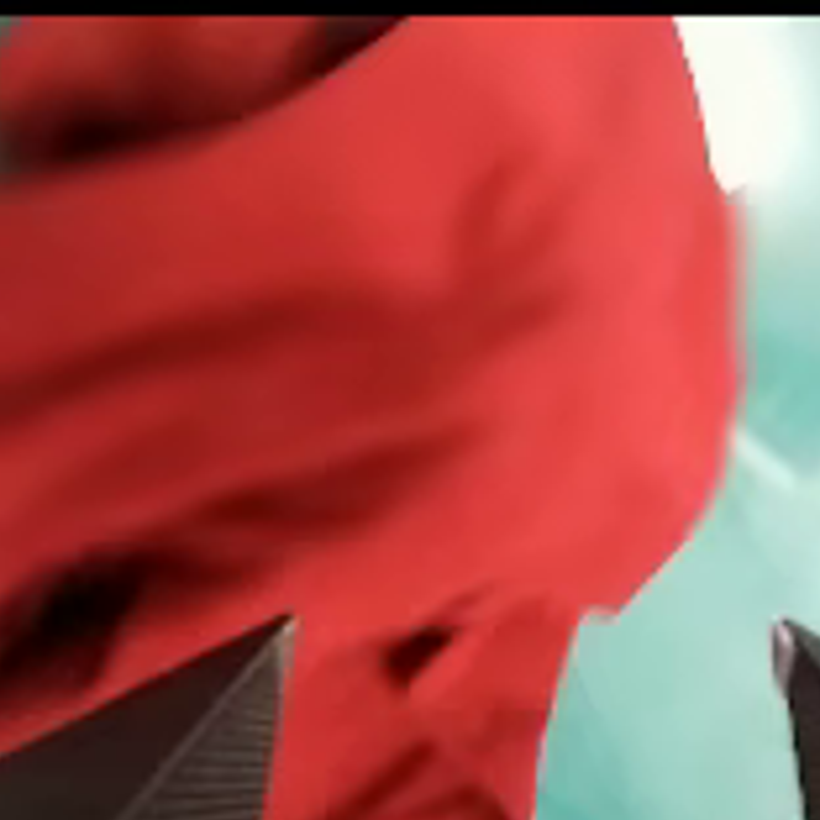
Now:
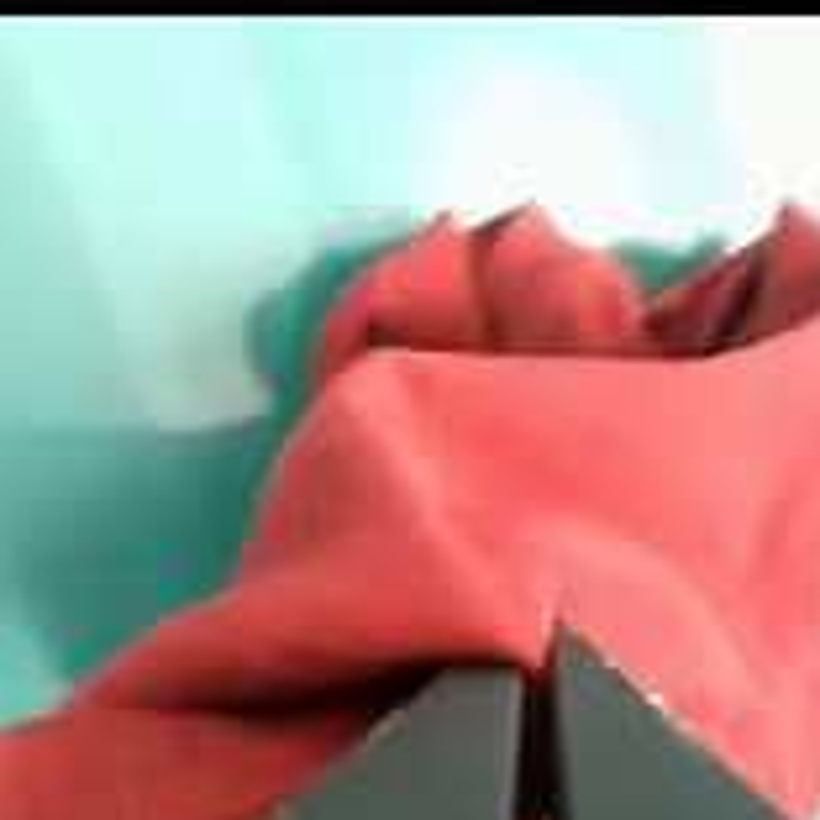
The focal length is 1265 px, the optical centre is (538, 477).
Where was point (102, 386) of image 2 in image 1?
out of view
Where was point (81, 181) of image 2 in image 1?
out of view
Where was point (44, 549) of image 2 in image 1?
out of view
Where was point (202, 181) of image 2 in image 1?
out of view
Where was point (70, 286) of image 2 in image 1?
out of view
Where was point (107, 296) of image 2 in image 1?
out of view
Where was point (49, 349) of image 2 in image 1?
out of view
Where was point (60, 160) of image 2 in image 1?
out of view
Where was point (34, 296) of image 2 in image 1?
out of view
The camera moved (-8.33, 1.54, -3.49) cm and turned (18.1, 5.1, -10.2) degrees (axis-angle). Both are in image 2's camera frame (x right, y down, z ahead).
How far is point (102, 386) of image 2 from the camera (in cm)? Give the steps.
Match in image 1: out of view, so can't triangulate
Depth ≈ 32.9 cm
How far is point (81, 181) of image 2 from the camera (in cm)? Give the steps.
Match in image 1: out of view, so can't triangulate
Depth ≈ 32.9 cm
